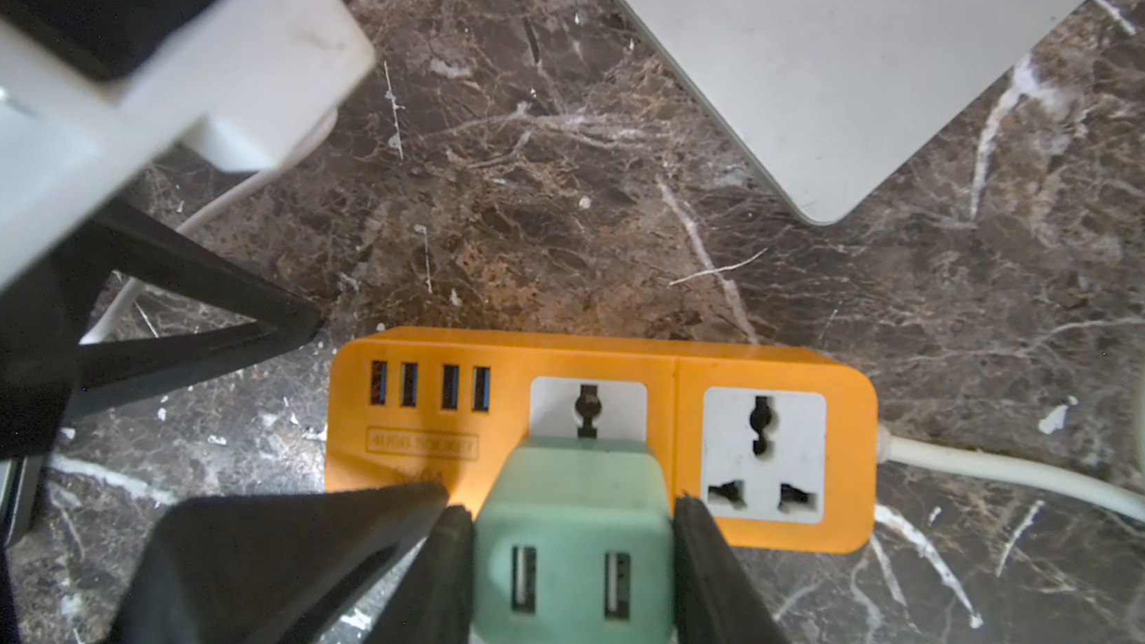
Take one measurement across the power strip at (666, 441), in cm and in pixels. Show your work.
Physical size ≈ 15.8 cm
Edges: (328, 423), (876, 453)
Size in pixels = √((876 − 328)² + (453 − 423)²) = 549 px
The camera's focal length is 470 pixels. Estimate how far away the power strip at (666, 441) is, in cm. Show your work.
Depth = focal length × physical size ÷ size in pixels = 470 × 15.8 ÷ 549 = 13.5 cm
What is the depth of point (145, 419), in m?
0.176
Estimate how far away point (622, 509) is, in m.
0.090
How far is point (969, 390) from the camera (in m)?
0.158
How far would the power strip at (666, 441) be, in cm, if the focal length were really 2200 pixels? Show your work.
Depth = focal length × physical size ÷ size in pixels = 2200 × 15.8 ÷ 549 = 63.3 cm
